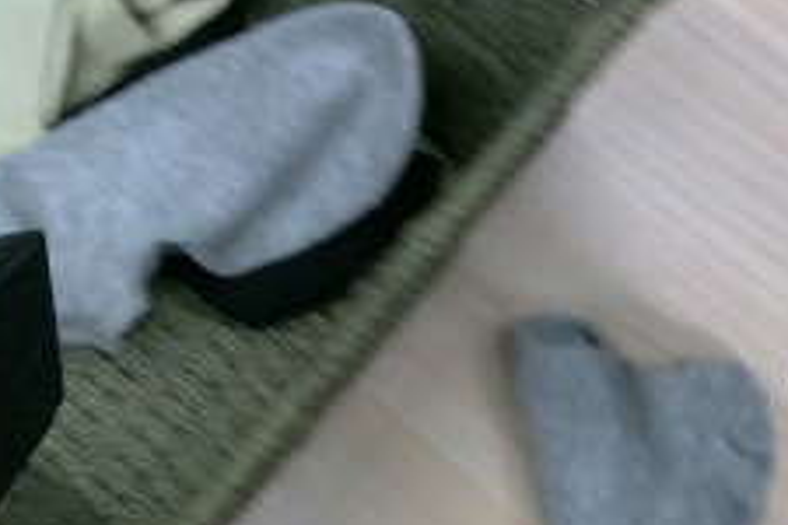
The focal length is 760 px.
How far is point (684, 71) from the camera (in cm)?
26.6
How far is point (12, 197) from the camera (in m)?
0.23
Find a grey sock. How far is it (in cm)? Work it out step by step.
Location: (653, 435)
Opposite edges: (537, 472), (768, 472)
Size in pixels = 768 - 537 = 231 px
Real size ~ 7.3 cm
Depth = focal length * real size / size in pixels = 760 * 7.3 / 231 = 24.0 cm
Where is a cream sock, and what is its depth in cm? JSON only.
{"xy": [19, 36], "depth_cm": 23.5}
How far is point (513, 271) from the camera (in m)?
0.26
